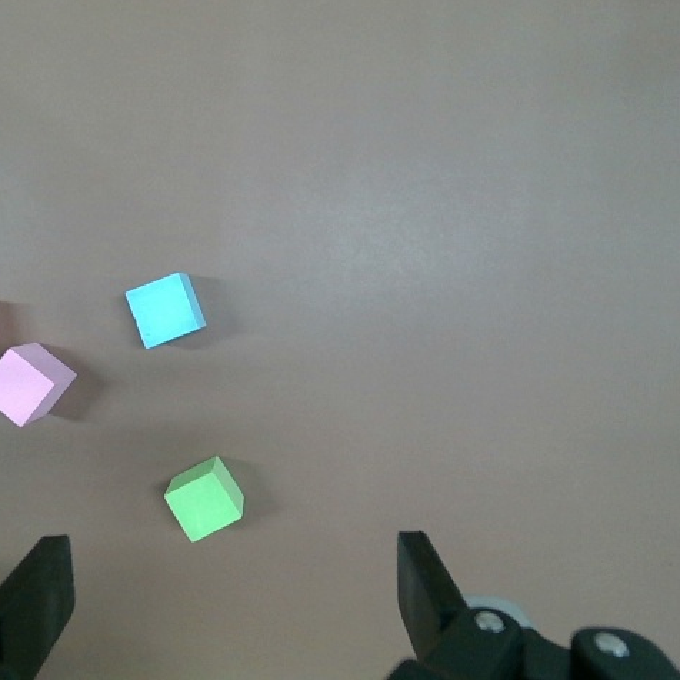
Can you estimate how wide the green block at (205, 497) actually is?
Approx. 2.8 inches
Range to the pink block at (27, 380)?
Approx. 22.0 inches
